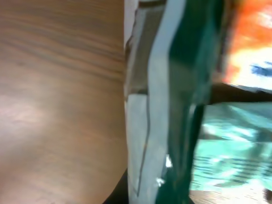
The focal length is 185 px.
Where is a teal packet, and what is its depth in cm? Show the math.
Location: (245, 153)
Edge pixels: (260, 102), (260, 186)
Apparent size = 186 − 102 = 84 px
Physical size ≈ 5.8 cm
Distance = focal length × physical size / apparent size = 185 × 5.8 / 84 = 12.8 cm
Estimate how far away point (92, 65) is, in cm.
17.8
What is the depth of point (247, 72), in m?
0.123
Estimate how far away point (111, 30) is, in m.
0.164
